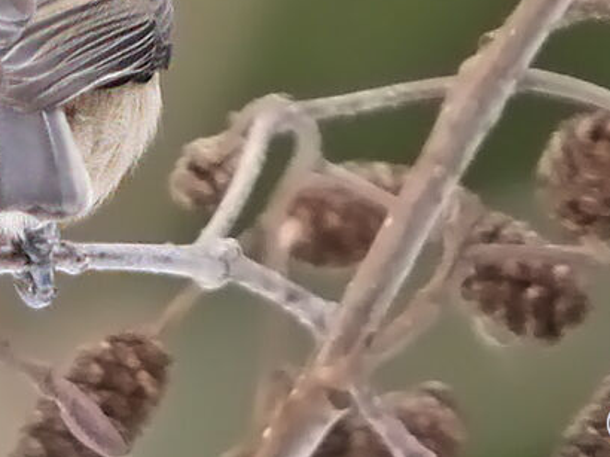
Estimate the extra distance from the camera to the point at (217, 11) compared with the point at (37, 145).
9.2 cm
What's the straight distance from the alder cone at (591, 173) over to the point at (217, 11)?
9.5 cm
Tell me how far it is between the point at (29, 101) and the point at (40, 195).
1.5 cm
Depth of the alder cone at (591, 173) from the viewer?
30.9 cm
